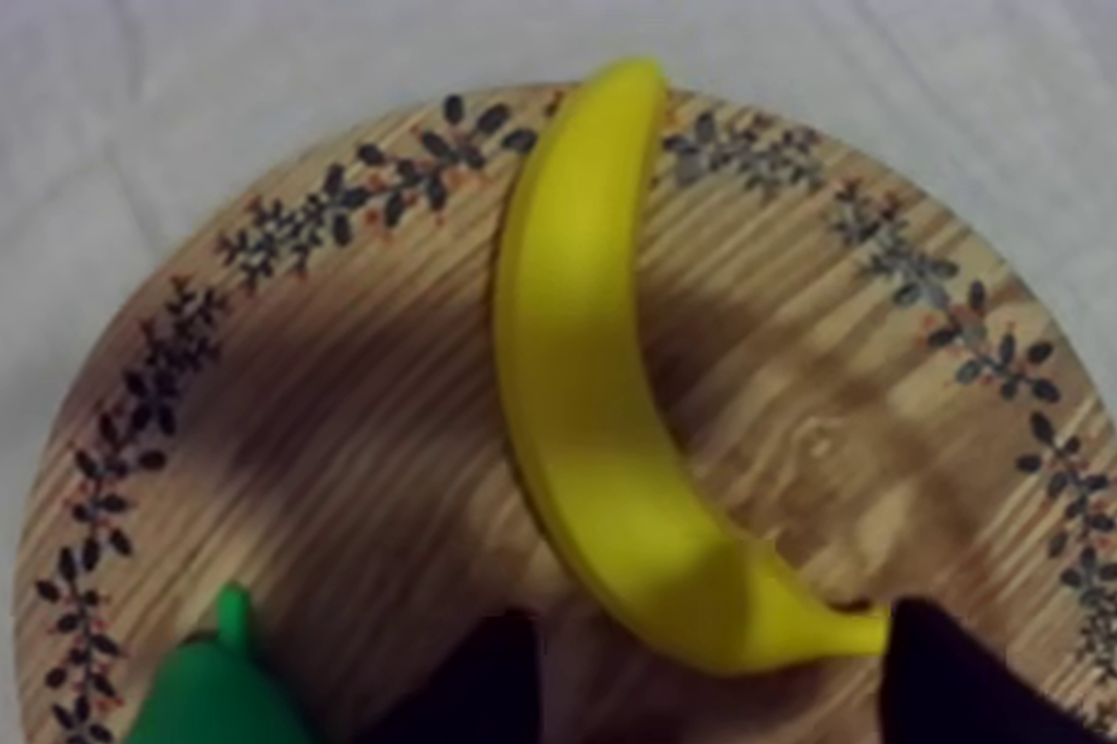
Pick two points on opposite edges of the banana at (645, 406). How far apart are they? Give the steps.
Physical span ~ 13.5 cm
Opposite edges: (537, 146), (755, 671)
Span in the image = sqrt((755 - 537)**2 + (671 - 146)**2) = 568 px
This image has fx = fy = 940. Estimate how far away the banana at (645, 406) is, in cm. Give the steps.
Depth = focal length * physical span / span in the image = 940 * 13.5 / 568 = 22.3 cm
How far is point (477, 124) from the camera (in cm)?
22.0
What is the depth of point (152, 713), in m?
0.190
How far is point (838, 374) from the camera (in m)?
0.239
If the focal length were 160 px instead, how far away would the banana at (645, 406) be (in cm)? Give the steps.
Depth = focal length * physical span / span in the image = 160 * 13.5 / 568 = 3.8 cm
